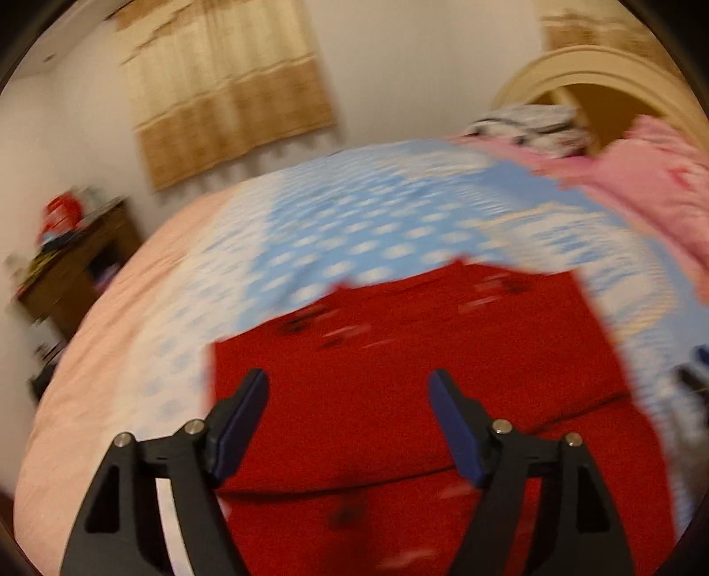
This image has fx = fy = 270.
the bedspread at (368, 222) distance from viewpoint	19.0 in.
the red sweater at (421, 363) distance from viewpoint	8.9 in.
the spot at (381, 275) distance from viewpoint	13.9 in.
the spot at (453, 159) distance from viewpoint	29.1 in.
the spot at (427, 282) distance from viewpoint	12.2 in.
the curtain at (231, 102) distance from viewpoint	53.8 in.
